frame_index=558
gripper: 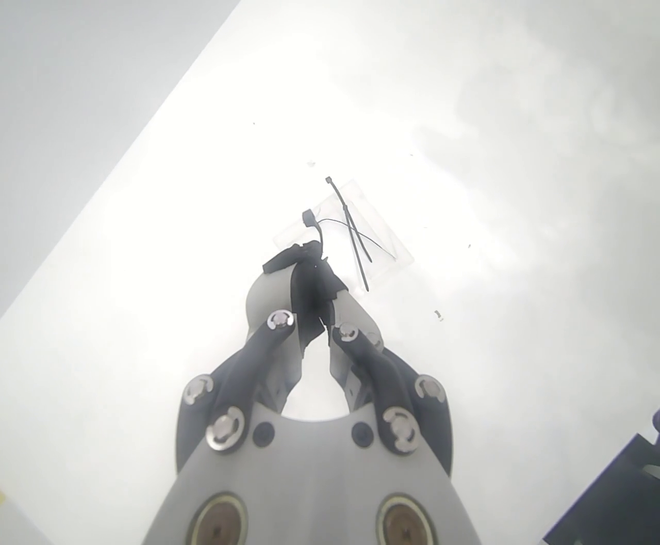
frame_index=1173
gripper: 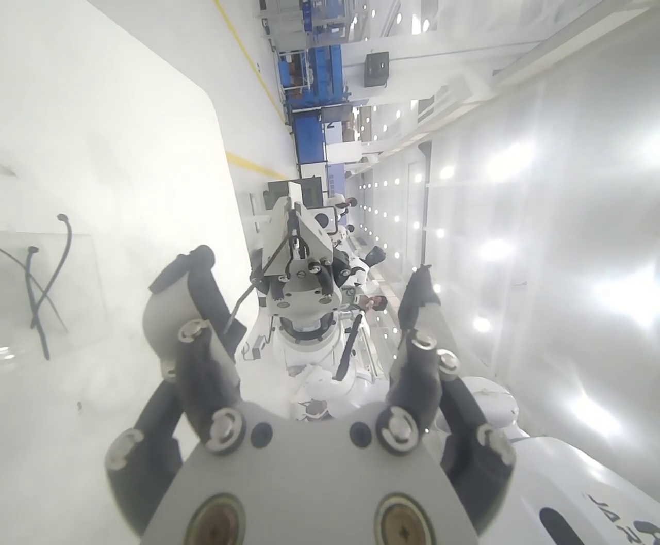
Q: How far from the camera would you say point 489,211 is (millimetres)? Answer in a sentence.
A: Looking through the camera, point 489,211 is about 4074 mm away.
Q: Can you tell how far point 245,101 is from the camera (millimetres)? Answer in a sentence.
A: The range from the camera to point 245,101 is 2906 mm.
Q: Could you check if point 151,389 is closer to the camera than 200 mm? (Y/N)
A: N.
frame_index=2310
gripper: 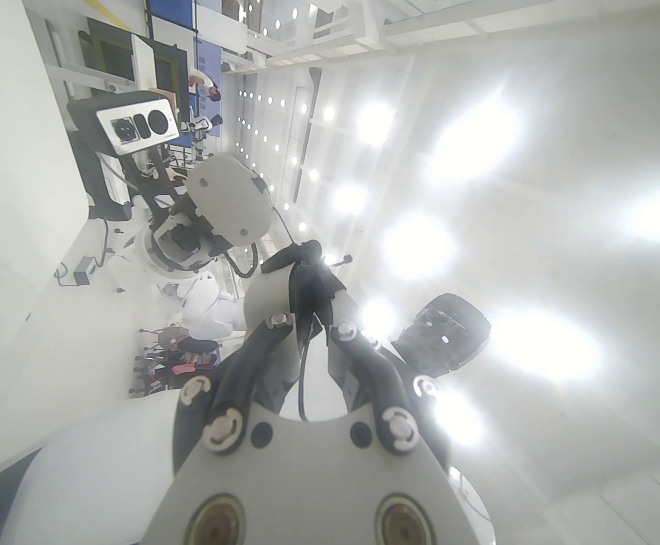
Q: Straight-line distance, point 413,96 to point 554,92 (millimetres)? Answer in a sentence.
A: The straight-line distance between point 413,96 and point 554,92 is 1831 mm.
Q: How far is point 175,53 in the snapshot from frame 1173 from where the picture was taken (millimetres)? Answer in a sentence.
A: From where the picture was taken, point 175,53 in the snapshot from frame 1173 is about 1587 mm away.
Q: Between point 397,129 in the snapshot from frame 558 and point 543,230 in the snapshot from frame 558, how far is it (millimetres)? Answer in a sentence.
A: The 3D distance between point 543,230 in the snapshot from frame 558 and point 397,129 in the snapshot from frame 558 comes to 179 mm.
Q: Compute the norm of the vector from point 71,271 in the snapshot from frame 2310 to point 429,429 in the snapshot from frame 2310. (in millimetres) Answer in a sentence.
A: Between point 71,271 in the snapshot from frame 2310 and point 429,429 in the snapshot from frame 2310, the distance is 2597 mm.
